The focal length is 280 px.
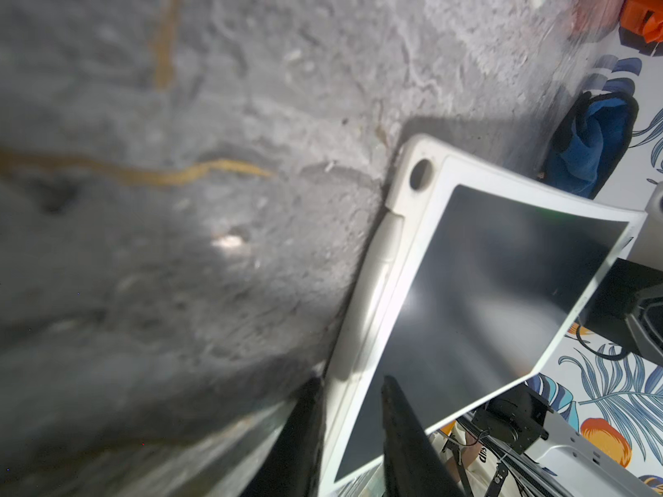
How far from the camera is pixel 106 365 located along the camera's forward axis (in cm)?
4.1

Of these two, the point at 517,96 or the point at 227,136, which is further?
the point at 517,96

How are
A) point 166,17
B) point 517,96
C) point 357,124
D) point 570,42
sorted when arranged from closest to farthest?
1. point 166,17
2. point 357,124
3. point 517,96
4. point 570,42

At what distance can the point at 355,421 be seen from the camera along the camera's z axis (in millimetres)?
96

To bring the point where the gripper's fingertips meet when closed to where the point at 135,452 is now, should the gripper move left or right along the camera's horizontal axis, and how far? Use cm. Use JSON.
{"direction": "left", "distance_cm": 4.0}

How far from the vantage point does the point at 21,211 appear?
3.0 centimetres

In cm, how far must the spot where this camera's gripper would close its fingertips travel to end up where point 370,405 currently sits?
0.8

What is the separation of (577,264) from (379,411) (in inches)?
6.30

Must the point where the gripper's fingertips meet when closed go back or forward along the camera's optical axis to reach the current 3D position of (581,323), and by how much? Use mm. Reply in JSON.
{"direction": "forward", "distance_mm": 143}

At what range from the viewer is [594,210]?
0.142 metres

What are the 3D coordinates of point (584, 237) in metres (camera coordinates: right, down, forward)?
(0.149, -0.006, 0.152)

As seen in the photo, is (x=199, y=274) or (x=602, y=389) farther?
(x=602, y=389)

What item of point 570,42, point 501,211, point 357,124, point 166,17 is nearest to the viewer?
point 166,17

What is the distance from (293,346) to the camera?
2.79 inches

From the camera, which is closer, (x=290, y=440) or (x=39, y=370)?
(x=39, y=370)

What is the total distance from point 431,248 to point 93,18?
7.6cm

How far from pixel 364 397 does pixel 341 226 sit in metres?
0.060

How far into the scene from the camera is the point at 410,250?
0.073 m

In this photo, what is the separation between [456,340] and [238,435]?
91 mm

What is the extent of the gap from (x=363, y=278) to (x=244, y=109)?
51 millimetres

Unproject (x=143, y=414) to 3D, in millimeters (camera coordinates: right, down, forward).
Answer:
(-30, 25, 48)

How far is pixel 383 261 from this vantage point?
0.073m

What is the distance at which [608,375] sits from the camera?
1.978ft

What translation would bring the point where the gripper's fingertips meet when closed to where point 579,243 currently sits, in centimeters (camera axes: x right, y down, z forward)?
(13.7, -5.0, 5.5)

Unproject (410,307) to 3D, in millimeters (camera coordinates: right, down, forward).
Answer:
(25, 17, 86)

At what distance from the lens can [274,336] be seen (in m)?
0.063

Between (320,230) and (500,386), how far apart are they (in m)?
0.214
